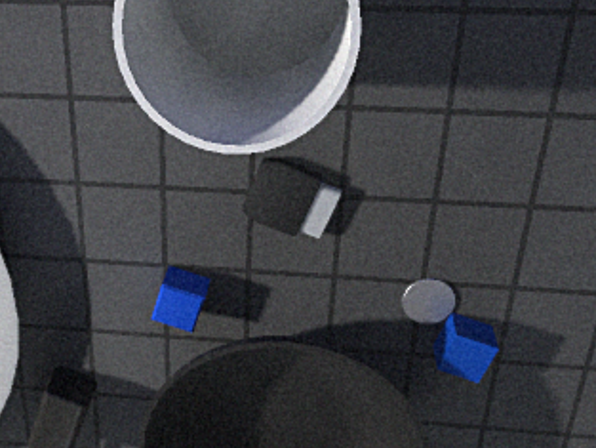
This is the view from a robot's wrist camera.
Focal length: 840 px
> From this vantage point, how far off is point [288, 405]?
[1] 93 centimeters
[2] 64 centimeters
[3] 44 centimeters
3
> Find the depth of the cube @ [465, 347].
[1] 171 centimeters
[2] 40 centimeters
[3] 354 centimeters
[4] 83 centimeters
2
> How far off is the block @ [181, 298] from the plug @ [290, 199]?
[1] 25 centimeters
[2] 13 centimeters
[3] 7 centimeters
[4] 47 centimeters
3
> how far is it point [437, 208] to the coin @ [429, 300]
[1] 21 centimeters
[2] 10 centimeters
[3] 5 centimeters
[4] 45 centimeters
3
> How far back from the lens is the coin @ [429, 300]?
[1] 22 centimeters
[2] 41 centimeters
2
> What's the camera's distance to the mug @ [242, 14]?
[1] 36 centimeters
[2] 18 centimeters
1
